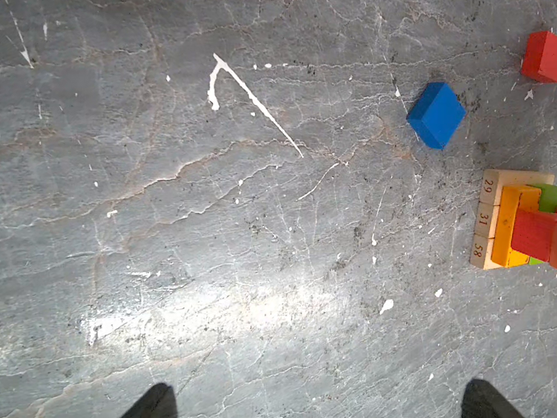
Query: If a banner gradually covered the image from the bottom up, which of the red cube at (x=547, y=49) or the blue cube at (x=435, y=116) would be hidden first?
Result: the blue cube
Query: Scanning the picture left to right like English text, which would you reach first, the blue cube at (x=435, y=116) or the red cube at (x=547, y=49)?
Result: the blue cube
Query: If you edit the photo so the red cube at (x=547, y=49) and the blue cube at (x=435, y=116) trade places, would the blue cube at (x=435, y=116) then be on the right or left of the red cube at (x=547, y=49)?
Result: right
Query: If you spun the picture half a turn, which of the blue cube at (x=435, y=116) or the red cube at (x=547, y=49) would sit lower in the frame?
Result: the red cube
